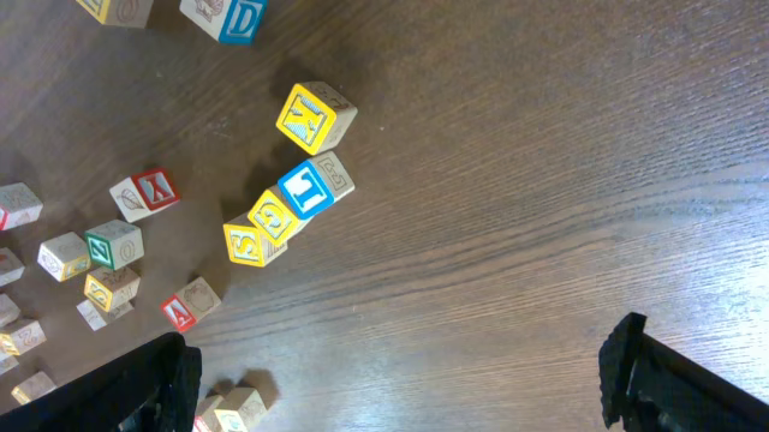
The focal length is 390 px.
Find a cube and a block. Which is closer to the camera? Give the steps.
Cube: pixel (63, 257), depth ≈ 36.7 cm
Block: pixel (115, 245), depth ≈ 33.4 cm
Compare the depths: 33.4 < 36.7
Closer: block
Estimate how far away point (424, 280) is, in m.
0.267
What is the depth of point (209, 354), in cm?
38.5
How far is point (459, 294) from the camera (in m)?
0.262
